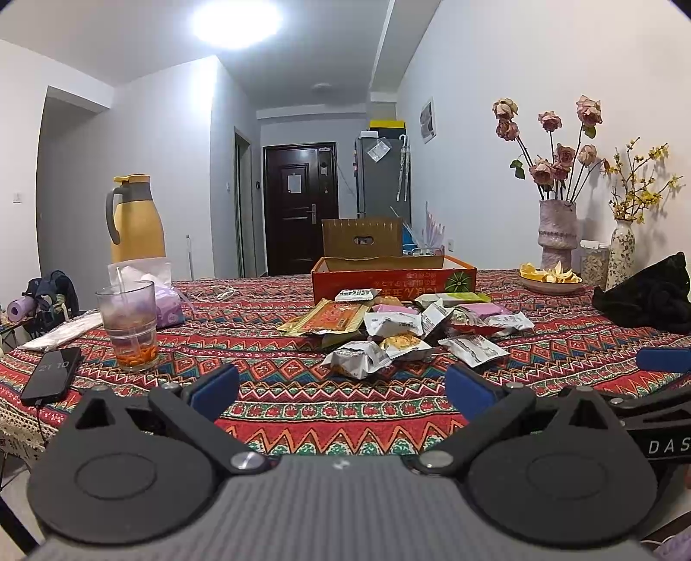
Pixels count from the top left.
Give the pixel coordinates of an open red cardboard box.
x=395, y=276
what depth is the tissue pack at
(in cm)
51.0 cm
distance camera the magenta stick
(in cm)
No magenta stick in view, so I can't say.
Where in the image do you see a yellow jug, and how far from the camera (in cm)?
x=136, y=220, 60.0 cm
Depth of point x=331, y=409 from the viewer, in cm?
28.6 cm
